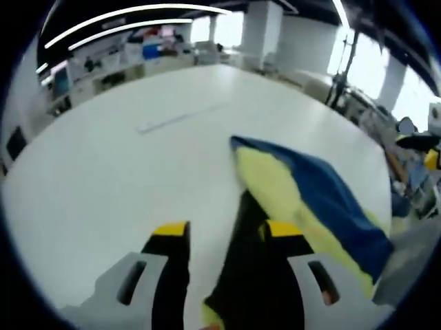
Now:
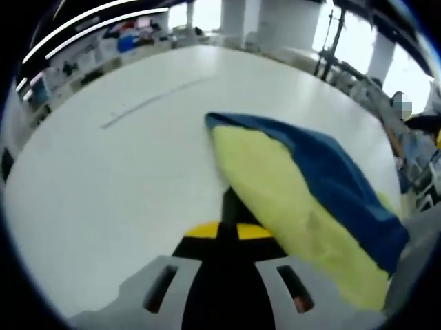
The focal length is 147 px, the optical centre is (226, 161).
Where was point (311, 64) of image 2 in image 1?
[324, 89]
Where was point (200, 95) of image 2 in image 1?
[224, 119]
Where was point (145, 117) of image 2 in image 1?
[176, 132]
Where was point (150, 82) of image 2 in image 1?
[178, 99]
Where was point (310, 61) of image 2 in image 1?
[323, 86]
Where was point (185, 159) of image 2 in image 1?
[211, 172]
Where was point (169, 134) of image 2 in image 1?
[198, 150]
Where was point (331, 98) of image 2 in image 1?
[338, 126]
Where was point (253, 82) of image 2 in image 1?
[269, 110]
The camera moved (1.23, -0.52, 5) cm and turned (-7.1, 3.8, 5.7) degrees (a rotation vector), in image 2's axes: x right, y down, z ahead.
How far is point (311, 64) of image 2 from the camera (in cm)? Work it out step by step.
In image 1: (324, 89)
Lens distortion: too large to triangulate
Estimated depth ~ 139.7 cm
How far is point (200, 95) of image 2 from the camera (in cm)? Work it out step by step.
In image 1: (224, 119)
Lens distortion: too large to triangulate
Estimated depth ~ 26.6 cm
